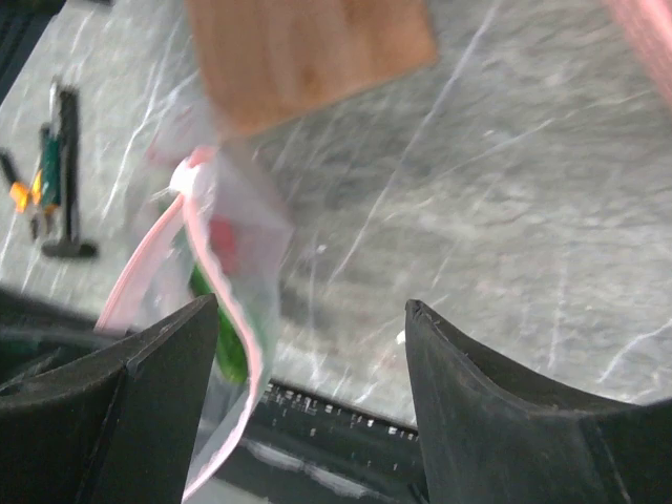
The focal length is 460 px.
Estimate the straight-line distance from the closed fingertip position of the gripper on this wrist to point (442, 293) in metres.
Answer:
0.251

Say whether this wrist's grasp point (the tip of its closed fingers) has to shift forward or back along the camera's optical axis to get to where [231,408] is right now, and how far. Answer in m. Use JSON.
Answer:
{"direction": "forward", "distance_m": 0.080}

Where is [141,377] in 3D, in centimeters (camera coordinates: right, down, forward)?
(-3.8, 2.4, 8.8)

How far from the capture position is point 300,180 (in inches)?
16.76

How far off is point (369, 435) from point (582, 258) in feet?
0.755

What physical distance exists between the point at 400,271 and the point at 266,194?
0.492 ft

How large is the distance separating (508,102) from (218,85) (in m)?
0.270

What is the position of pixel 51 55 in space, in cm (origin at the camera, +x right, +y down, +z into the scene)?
(-35.0, -24.3, 54.7)

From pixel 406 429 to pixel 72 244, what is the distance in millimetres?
420

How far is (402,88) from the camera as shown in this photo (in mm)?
386

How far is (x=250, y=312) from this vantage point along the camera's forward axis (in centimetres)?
21.7

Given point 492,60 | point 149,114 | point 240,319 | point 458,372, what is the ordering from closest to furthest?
point 458,372
point 240,319
point 492,60
point 149,114

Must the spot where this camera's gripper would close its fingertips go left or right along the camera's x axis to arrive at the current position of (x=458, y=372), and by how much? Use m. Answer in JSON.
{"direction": "right", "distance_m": 0.032}

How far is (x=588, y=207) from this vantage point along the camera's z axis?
1.108 feet

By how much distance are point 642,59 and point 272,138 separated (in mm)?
300

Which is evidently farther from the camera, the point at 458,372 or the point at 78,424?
the point at 458,372

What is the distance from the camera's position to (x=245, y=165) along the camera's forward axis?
1.467 feet

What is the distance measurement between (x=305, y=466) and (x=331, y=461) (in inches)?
1.13

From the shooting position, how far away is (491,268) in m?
0.365

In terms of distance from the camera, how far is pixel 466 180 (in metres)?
0.370

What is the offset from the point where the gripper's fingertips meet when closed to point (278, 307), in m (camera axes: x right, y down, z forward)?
(-0.047, 0.035, 0.291)

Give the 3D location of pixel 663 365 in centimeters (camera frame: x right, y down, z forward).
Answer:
(23.1, 8.0, 32.4)

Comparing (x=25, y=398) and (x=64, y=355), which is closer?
(x=25, y=398)

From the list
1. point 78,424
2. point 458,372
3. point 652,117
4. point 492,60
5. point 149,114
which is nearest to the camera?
point 78,424

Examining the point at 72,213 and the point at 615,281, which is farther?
the point at 72,213

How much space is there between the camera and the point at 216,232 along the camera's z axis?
0.210 metres

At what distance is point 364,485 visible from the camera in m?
0.410
